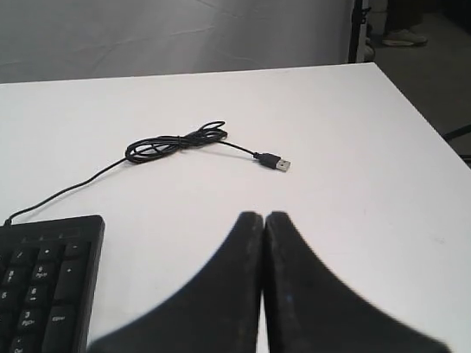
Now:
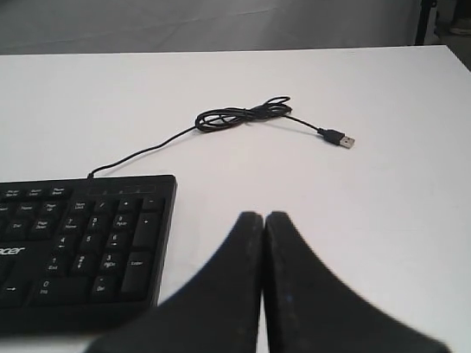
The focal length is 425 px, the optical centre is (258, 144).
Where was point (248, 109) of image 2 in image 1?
[182, 136]
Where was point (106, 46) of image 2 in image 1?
[35, 71]
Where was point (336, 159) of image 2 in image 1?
[273, 184]
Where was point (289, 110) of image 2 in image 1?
[224, 135]
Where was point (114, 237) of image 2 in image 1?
[33, 291]
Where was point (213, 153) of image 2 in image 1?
[146, 186]
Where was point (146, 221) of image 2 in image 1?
[69, 269]
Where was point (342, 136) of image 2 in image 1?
[278, 159]
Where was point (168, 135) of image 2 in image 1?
[96, 169]
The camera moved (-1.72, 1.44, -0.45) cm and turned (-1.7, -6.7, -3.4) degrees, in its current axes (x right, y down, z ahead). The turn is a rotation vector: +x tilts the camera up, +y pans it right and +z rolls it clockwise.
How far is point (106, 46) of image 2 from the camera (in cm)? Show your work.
Match in image 1: (35, 71)
Lens distortion: small
Without the rotation = (35, 71) rotated by (1.7, 6.7, 3.4) degrees = (99, 51)
Shift in x = 99 − 106 = -7 px, too small to triangulate
Depth by eye ≈ 113.0 cm
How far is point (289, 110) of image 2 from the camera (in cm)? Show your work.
Match in image 1: (224, 135)
Lens distortion: small
Without the rotation = (224, 135) rotated by (1.7, 6.7, 3.4) degrees = (275, 122)
Shift in x = 275 − 289 = -14 px
Pixels from centre = 275 − 258 = 17 px
Depth = (focal length × move right − pixels from centre × move ahead) / shift = (425 × (-1.72) − 17 × (-0.45)) / (-14) = (-731 − (-7.65)) / (-14) = -723.35 / (-14) = 51.7 cm
